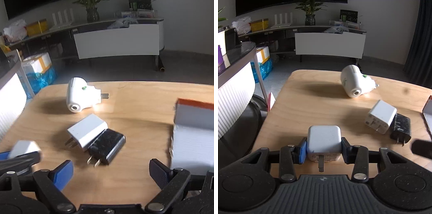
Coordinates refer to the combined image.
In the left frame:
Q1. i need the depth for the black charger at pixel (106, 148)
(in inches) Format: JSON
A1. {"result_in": 7.4}

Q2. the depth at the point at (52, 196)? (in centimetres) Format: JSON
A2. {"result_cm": 5.8}

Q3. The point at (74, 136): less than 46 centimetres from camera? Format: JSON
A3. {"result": true}

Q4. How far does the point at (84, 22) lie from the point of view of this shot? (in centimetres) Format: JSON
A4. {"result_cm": 110.4}

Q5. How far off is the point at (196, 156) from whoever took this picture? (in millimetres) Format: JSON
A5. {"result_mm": 172}

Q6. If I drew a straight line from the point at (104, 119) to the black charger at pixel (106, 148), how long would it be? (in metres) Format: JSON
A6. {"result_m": 0.080}

